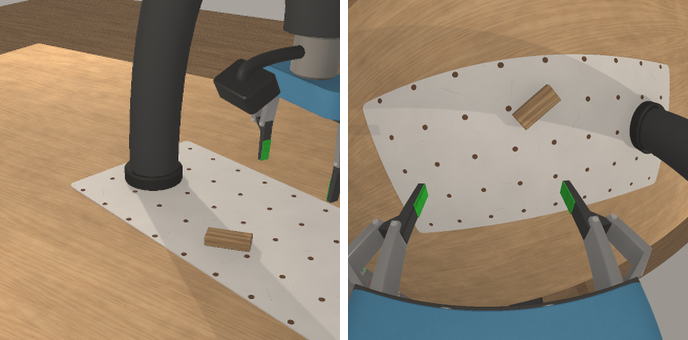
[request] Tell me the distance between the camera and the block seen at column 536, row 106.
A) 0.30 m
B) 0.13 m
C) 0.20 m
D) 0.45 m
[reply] C)
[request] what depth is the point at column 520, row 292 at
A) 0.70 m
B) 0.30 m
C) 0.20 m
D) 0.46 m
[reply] D)
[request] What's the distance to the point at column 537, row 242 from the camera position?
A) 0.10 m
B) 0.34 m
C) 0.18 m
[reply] B)
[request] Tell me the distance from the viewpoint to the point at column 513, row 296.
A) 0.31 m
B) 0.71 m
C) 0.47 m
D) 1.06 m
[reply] C)
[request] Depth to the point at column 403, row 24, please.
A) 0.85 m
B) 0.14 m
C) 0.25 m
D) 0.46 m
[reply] B)
